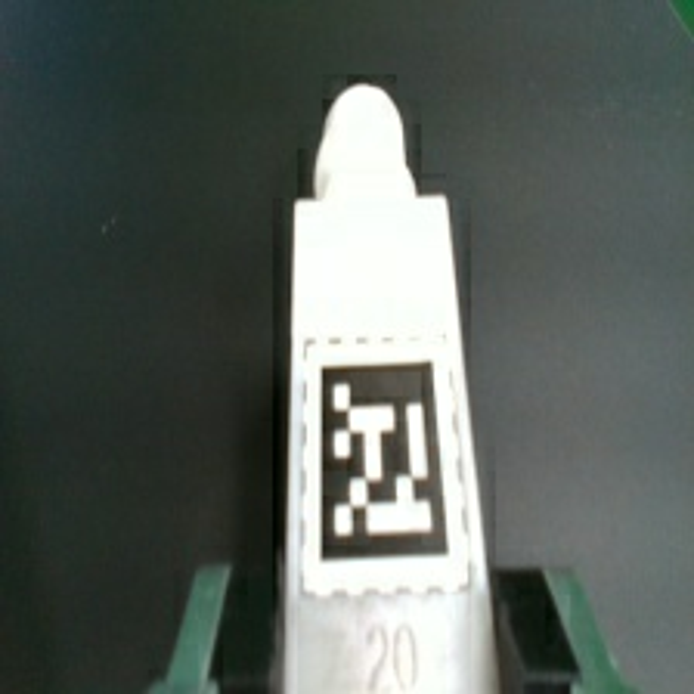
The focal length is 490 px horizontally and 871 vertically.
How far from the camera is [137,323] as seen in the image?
0.123 m

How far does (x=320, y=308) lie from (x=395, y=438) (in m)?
0.018

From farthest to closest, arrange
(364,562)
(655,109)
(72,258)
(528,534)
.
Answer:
(655,109)
(72,258)
(528,534)
(364,562)

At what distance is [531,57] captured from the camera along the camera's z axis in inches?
6.29

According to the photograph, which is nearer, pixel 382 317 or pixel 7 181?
pixel 382 317

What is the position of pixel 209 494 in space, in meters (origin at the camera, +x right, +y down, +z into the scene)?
(-0.032, 0.019, 0.109)

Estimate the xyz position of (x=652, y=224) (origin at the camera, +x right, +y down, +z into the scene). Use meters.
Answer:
(0.085, -0.019, 0.138)

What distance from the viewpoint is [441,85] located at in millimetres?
155

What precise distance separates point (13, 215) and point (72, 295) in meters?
0.026

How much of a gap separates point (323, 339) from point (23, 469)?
0.258 ft

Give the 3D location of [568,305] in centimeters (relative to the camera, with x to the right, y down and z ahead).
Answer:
(5.7, -0.5, 12.9)

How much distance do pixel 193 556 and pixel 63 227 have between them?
0.067 metres

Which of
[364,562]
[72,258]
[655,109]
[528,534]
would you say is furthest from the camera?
[655,109]

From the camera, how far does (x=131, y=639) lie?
9.9cm

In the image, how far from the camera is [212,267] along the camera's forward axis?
0.425ft

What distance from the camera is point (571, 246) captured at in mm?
135

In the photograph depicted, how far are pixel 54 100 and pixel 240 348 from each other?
8.0cm

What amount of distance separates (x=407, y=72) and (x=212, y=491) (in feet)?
0.312

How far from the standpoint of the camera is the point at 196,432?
11.4cm

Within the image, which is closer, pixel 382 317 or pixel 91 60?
pixel 382 317

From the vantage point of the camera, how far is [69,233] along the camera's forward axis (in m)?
0.132

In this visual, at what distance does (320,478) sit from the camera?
0.069 m

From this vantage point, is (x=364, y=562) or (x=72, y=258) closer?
(x=364, y=562)
